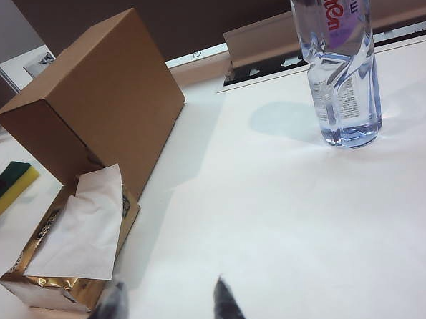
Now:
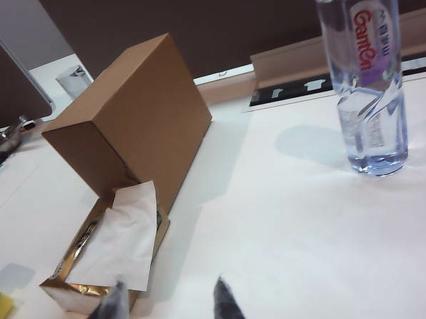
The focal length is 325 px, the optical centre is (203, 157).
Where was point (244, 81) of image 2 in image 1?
[218, 61]
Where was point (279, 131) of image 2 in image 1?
[253, 109]
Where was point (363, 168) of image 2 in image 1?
[336, 141]
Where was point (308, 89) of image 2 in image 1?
[284, 66]
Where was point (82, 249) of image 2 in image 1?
[43, 239]
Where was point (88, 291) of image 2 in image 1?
[47, 283]
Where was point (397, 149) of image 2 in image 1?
[370, 119]
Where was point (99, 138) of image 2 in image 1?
[55, 119]
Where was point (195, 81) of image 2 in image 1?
[167, 63]
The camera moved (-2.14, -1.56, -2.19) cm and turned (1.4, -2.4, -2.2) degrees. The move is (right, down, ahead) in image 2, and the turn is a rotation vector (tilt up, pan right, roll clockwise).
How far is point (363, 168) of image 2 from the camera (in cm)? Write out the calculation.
Match in image 1: (336, 141)
Lens distortion: small
With the camera's turn undone = (336, 141) rotated by (-1.4, 2.4, 2.2) degrees = (352, 154)
Disparity in y = 154 - 168 = -14 px
Pixels from centre = 154 - 157 = -3 px
Depth = (focal length * move down - pixels from centre * move ahead) / disparity = (325 * (-1.56) - (-3) * (-2.19)) / (-14) = (-507 - 6.57) / (-14) = -513.57 / (-14) = 36.7 cm
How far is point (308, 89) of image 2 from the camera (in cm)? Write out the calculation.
Match in image 1: (284, 66)
Lens distortion: small
With the camera's turn undone = (284, 66) rotated by (-1.4, 2.4, 2.2) degrees = (301, 77)
Disparity in y = 77 - 89 = -12 px
Pixels from centre = 77 - 157 = -80 px
Depth = (focal length * move down - pixels from centre * move ahead) / disparity = (325 * (-1.56) - (-80) * (-2.19)) / (-12) = (-507 - 175.2) / (-12) = -682.2 / (-12) = 56.9 cm
